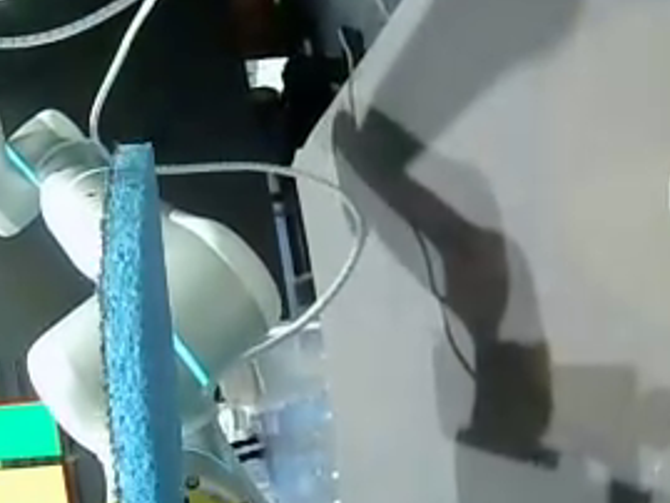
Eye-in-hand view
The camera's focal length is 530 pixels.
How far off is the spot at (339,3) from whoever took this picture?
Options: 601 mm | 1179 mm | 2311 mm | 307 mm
2311 mm
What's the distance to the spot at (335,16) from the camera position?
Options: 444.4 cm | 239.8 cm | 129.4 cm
239.8 cm
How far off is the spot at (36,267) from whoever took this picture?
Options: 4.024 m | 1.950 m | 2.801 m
1.950 m
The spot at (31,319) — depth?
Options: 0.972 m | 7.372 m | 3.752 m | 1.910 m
1.910 m
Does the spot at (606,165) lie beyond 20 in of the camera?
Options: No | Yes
No
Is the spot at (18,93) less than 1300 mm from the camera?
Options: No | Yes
No
